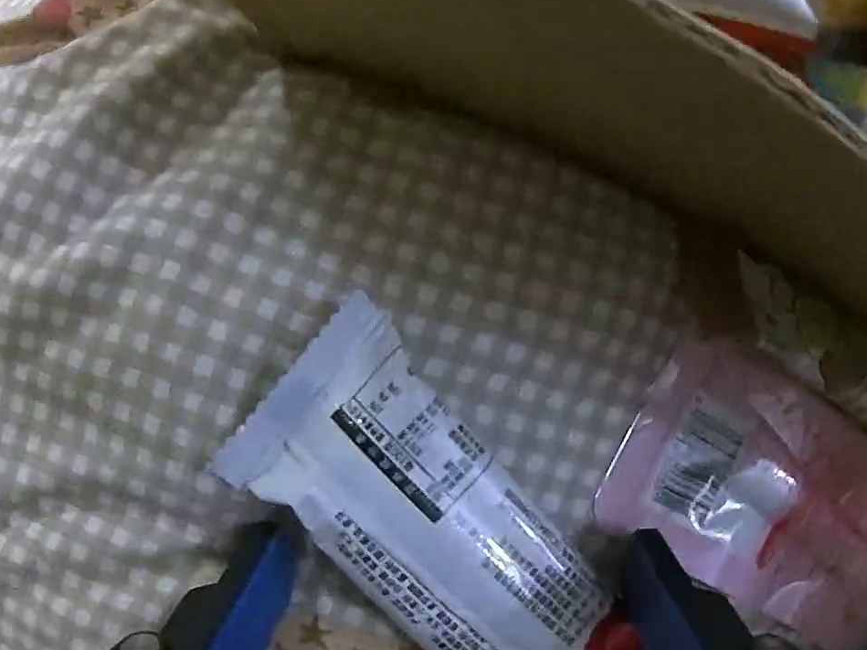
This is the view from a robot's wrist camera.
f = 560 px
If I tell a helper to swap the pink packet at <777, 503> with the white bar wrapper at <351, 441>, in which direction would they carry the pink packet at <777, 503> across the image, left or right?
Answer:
left
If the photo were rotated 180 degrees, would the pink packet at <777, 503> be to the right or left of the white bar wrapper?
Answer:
left
